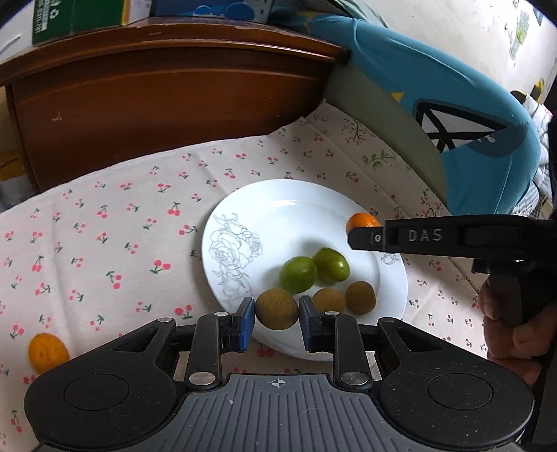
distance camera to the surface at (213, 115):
13 in
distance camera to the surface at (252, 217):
10 in
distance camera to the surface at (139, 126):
11 in
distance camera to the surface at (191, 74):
10 in
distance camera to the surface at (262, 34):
9 in
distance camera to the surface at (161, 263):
8 in
